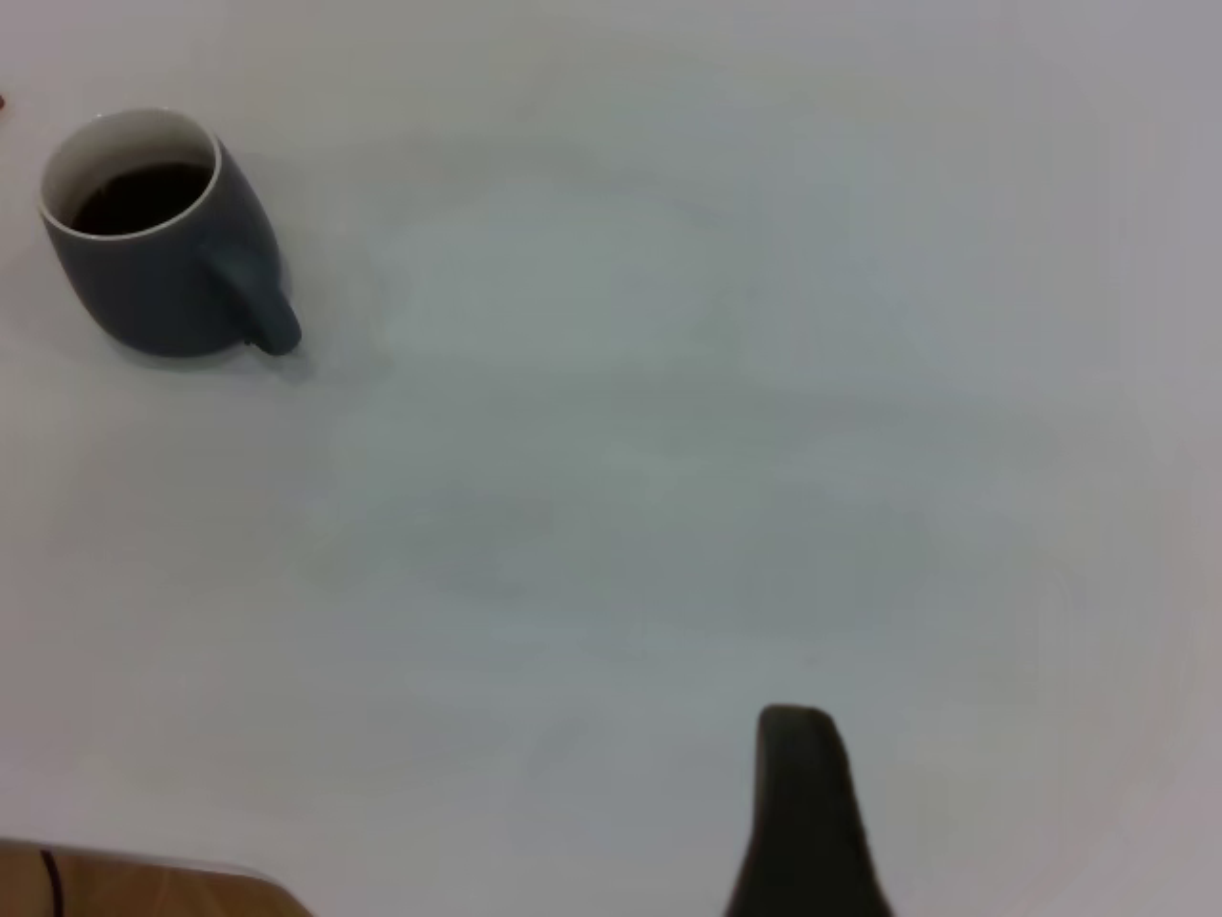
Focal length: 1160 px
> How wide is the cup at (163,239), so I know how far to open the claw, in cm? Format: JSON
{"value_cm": 9.4}
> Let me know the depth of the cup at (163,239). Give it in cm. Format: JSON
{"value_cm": 51.9}
